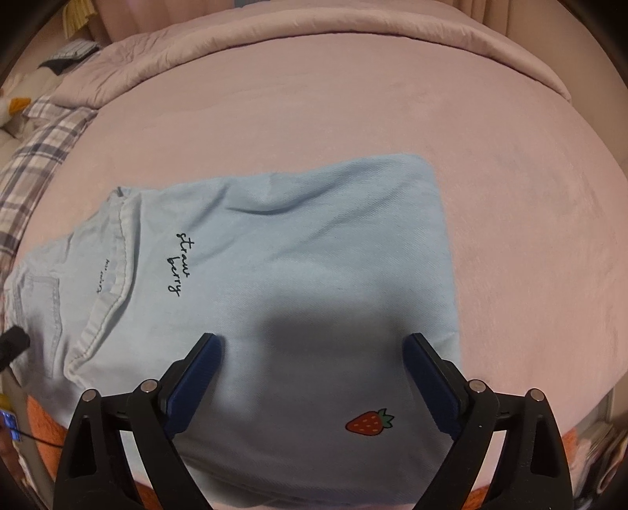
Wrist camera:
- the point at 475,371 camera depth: 9.0 centimeters
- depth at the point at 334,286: 11.1 centimeters
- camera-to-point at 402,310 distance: 10.5 centimeters
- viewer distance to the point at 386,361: 9.7 centimeters
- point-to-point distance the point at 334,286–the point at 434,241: 5.9 centimeters
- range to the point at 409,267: 11.2 centimeters
